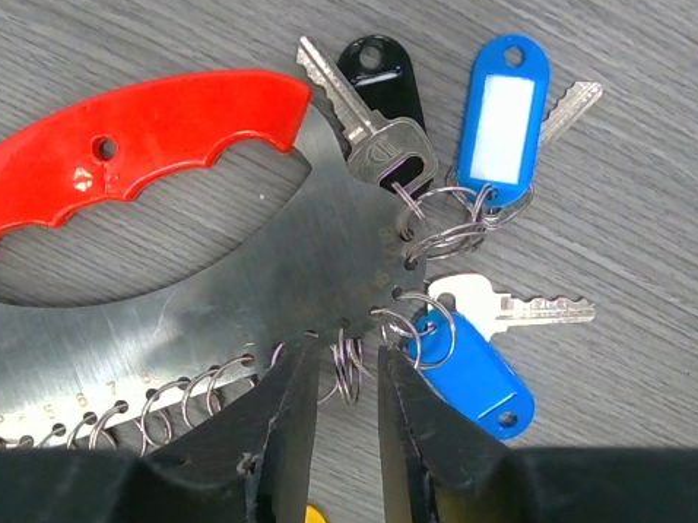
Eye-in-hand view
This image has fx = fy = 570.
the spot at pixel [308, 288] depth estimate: 17 centimetres.
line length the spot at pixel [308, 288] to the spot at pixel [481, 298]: 5 centimetres.
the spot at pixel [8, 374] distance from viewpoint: 17 centimetres.
